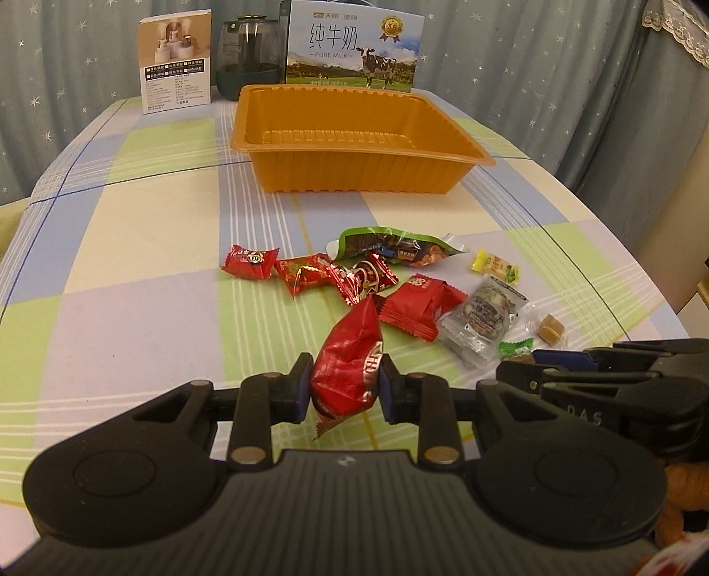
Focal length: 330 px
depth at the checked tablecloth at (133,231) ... 265 millimetres.
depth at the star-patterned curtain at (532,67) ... 862 millimetres.
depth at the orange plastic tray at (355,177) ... 322 millimetres.
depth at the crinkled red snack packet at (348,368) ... 134 millimetres.
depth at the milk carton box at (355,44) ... 521 millimetres.
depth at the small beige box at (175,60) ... 429 millimetres.
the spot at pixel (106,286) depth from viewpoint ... 218 millimetres.
